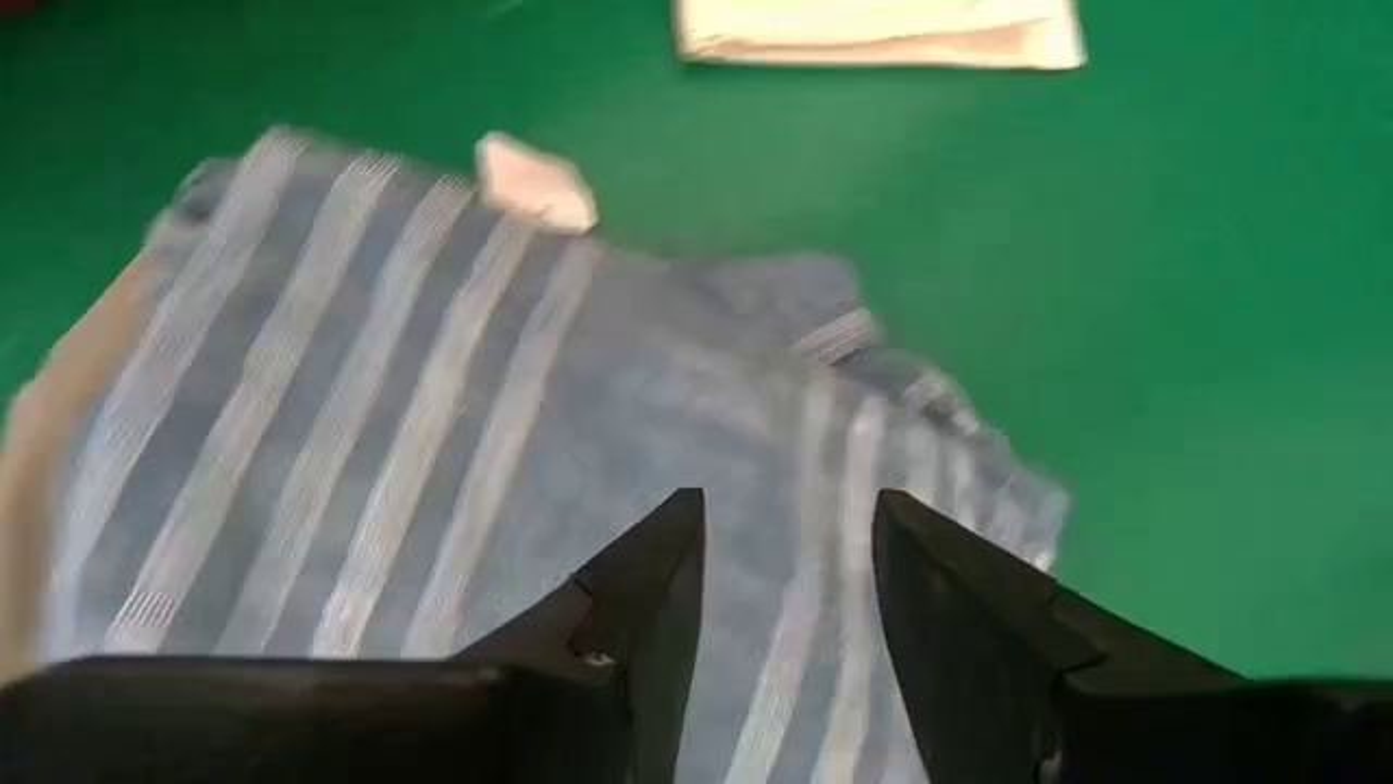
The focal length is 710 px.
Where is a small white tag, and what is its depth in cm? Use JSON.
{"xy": [534, 184], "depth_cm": 26.2}
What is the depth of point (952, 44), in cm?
30.1
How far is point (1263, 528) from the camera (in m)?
0.282
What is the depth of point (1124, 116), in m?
0.312
